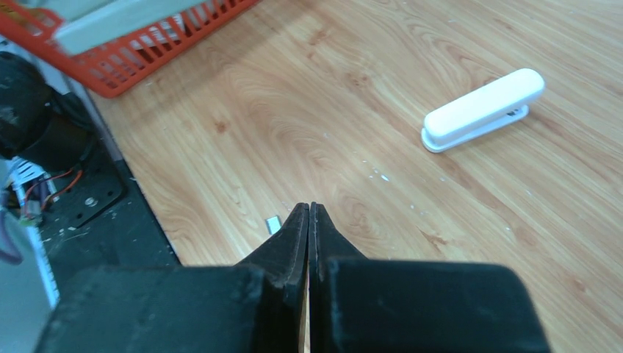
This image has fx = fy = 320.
Question: The surface at [431, 258] vs the surface at [449, 19], which is nearer the lens? Reply in plain English.
Answer: The surface at [431, 258] is closer.

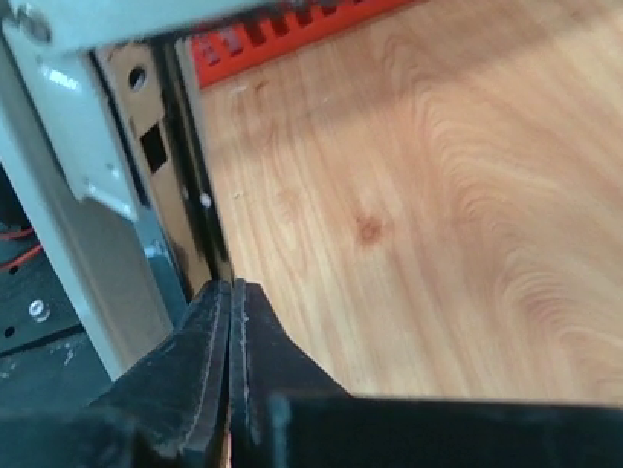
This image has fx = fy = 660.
Question: The surface at [548, 39] vs the surface at [292, 314], which is nearer the lens? Reply in plain English.
Answer: The surface at [292, 314] is closer.

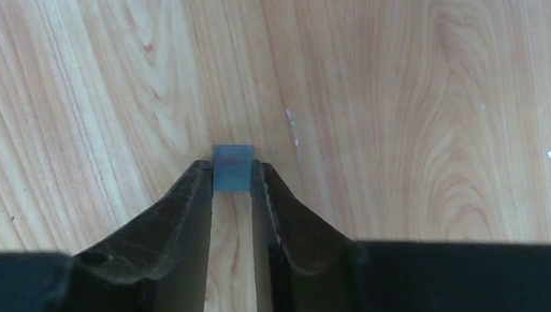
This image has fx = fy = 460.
Question: The surface at [516, 227] vs the surface at [155, 60], which is nearer the lens? Reply in plain English.
Answer: The surface at [155, 60] is closer.

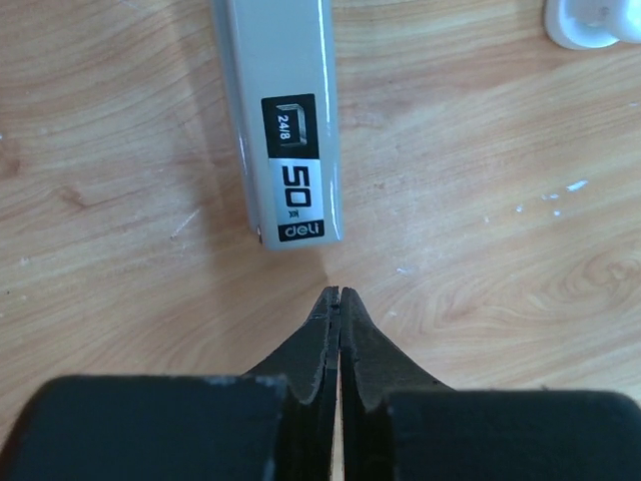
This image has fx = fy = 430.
Question: The surface at [115, 128] vs the surface at [234, 293], which is nearer the lens? Reply in plain English.
Answer: The surface at [115, 128] is closer.

